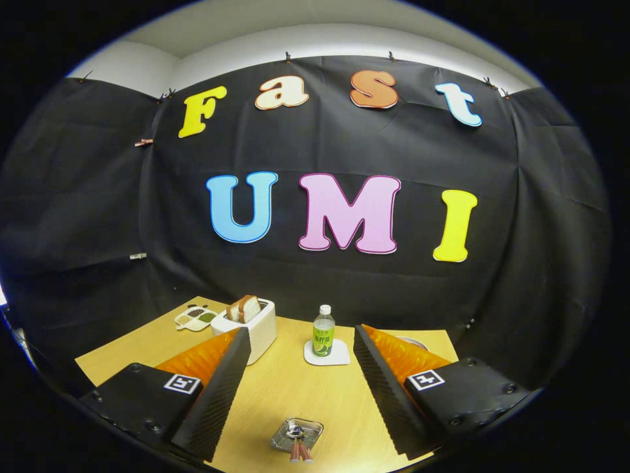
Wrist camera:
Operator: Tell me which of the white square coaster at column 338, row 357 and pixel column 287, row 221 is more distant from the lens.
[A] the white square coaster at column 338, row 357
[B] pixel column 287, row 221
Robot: B
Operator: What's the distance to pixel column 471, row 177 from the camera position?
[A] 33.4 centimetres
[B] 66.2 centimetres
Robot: B
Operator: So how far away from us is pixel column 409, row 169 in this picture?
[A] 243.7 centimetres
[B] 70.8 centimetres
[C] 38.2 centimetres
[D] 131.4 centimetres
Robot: B
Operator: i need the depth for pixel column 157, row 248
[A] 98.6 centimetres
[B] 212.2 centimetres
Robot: A
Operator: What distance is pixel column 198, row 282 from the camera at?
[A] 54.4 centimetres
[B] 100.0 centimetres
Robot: B
